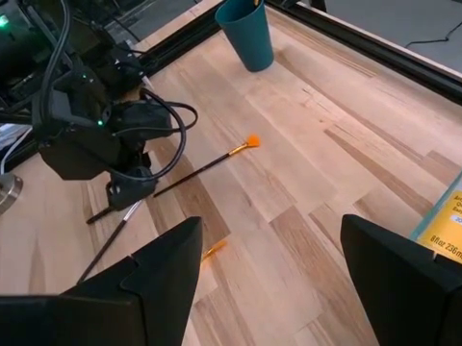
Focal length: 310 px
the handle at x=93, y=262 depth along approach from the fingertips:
10.5 inches
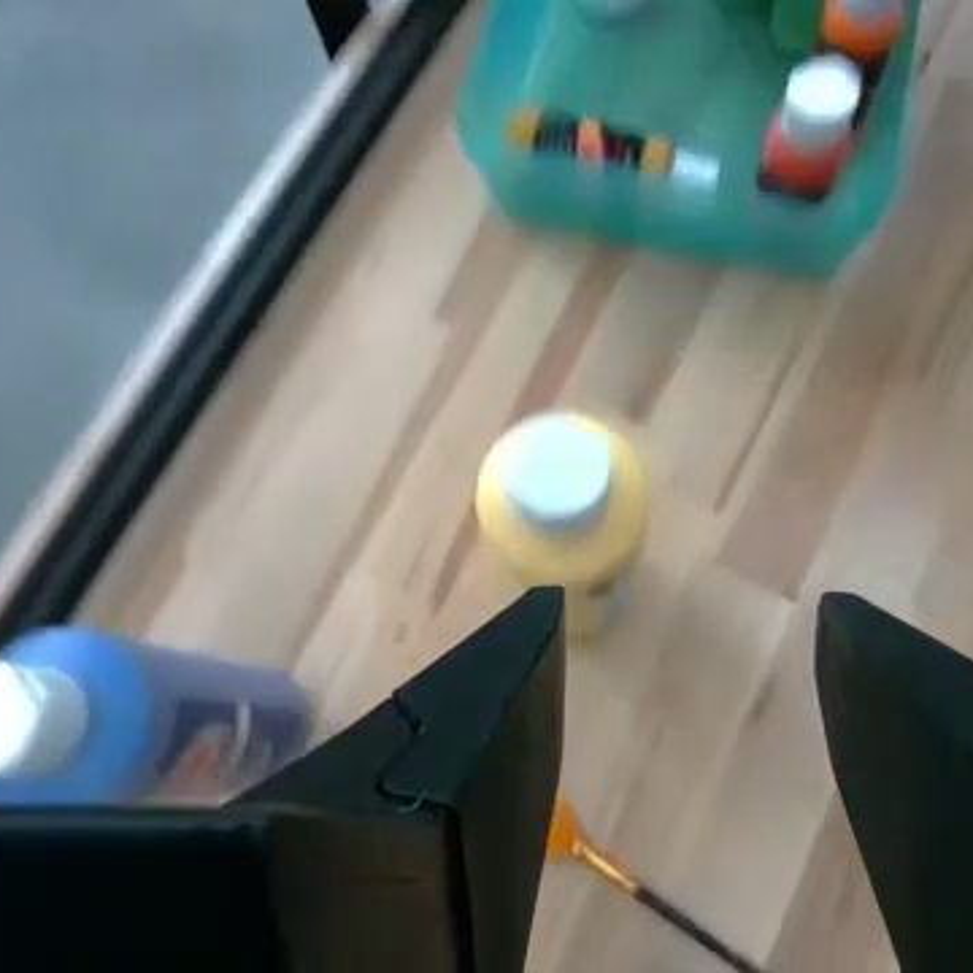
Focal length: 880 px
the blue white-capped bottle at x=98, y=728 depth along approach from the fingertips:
3.7 inches
